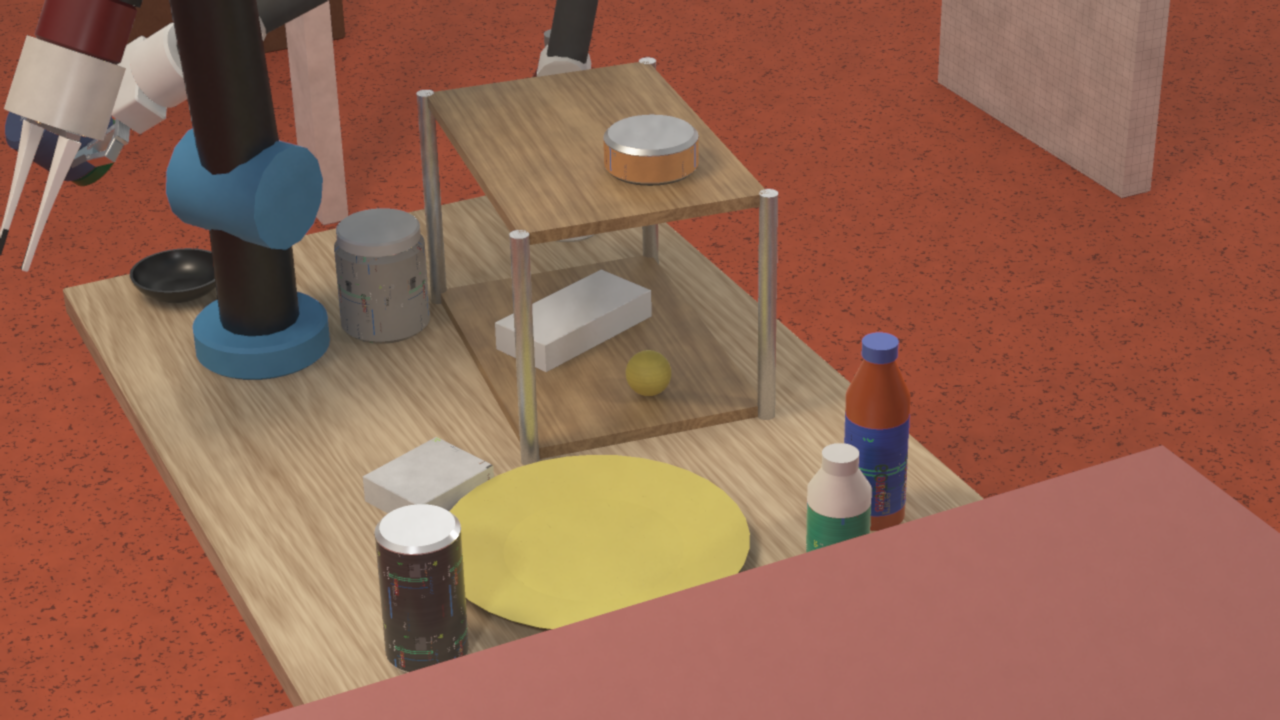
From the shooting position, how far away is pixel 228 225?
212.2 cm

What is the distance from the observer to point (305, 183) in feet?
7.04

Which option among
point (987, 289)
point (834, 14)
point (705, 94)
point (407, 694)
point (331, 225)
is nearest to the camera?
point (407, 694)

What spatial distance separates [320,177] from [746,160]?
6.612 feet

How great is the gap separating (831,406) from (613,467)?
23.6 centimetres

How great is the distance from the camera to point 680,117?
215.0 cm

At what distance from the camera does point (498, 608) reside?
1834mm

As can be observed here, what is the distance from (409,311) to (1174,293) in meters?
1.77

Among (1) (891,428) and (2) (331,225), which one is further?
(2) (331,225)

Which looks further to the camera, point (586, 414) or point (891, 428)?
point (586, 414)

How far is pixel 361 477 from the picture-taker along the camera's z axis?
6.675 feet

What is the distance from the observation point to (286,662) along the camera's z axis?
180.0 cm

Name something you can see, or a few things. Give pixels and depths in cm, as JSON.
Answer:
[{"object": "bottle", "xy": [880, 427], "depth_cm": 189.5}, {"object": "can", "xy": [421, 586], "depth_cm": 173.5}]

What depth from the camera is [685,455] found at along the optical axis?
2057 mm

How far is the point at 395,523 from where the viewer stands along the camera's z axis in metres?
1.75

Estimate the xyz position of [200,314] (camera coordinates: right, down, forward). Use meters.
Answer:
(-0.431, -0.045, 2.233)

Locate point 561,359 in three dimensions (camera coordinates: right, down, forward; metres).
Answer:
(-0.075, 0.000, 2.179)

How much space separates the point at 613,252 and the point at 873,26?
7.810 ft
